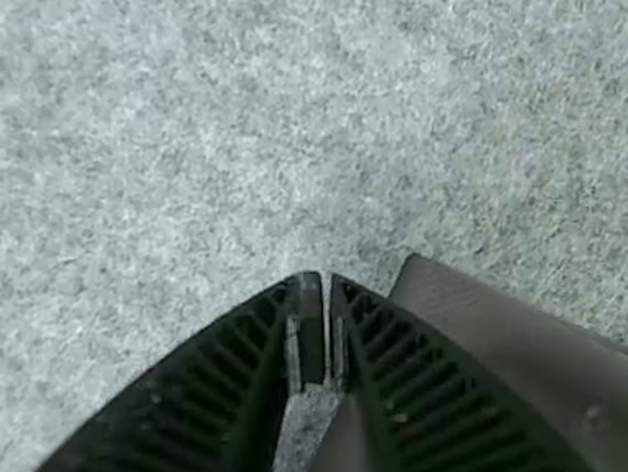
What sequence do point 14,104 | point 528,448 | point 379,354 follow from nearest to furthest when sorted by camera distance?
point 528,448 < point 379,354 < point 14,104

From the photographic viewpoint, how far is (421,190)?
0.169 meters

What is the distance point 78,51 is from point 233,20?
1.24 inches

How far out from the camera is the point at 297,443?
0.167 m

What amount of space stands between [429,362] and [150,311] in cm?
7.6

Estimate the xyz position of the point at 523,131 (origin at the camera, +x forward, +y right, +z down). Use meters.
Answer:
(0.172, 0.049, -0.024)

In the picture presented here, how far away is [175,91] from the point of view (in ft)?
0.509

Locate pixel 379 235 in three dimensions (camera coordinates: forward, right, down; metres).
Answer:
(0.169, 0.015, 0.000)

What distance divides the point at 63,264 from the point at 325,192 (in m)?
0.056

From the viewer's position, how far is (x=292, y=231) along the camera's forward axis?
0.542ft

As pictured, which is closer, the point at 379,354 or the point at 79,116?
the point at 379,354

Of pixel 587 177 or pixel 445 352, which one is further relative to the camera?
pixel 587 177

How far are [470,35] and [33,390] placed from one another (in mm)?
120

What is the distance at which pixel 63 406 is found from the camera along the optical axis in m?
0.162

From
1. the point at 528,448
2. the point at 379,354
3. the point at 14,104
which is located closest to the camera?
the point at 528,448

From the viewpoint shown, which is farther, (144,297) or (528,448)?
(144,297)

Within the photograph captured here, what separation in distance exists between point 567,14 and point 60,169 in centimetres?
11.8

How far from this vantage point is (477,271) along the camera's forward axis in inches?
6.92

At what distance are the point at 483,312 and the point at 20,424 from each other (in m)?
0.097

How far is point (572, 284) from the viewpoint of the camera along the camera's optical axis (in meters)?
0.182

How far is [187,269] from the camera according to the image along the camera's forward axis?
6.39 inches

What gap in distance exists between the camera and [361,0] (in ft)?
0.522

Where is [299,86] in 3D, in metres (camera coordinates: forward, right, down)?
(0.160, -0.003, -0.032)
